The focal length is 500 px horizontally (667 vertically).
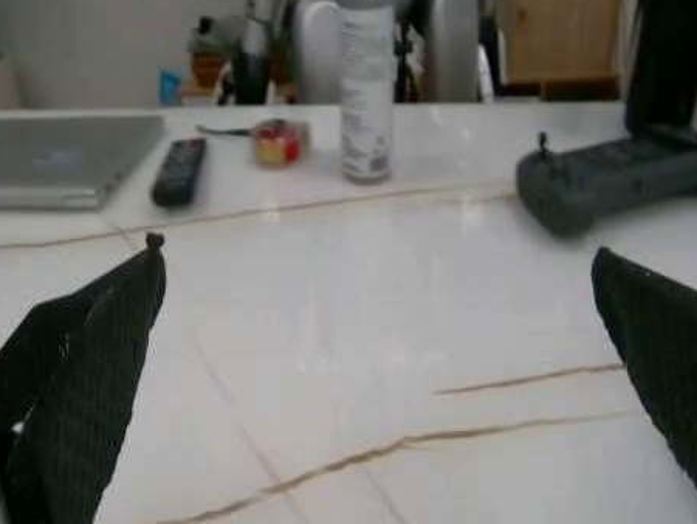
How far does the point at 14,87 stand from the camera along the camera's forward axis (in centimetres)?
225.5

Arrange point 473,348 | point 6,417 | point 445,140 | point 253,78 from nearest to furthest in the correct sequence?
point 6,417
point 473,348
point 445,140
point 253,78

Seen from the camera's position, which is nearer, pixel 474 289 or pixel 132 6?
pixel 474 289

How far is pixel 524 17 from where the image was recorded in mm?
1916

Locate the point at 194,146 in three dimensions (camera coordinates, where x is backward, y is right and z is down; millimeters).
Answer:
(-594, -185, -104)

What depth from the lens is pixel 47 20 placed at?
233.7cm

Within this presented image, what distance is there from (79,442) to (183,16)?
2487mm

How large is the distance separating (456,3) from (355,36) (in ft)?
1.344

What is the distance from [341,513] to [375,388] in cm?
7.9

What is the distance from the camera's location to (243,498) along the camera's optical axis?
28.7 centimetres

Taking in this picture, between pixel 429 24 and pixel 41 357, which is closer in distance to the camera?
pixel 41 357

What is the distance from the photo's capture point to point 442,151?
0.599 meters

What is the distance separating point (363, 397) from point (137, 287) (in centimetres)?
25.0

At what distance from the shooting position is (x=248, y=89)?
830 mm

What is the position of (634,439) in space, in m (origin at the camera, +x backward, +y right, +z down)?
(-0.307, 0.171, 0.080)

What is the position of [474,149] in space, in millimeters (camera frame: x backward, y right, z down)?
(-599, 149, -100)

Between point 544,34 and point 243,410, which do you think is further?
point 544,34

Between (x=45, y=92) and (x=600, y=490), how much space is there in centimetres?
285.5

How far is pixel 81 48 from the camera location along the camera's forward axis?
2.380 m

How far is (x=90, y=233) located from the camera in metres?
0.499

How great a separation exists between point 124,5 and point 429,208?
228.2 cm

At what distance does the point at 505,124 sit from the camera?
650 mm

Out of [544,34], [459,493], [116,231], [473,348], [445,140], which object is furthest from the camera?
[544,34]
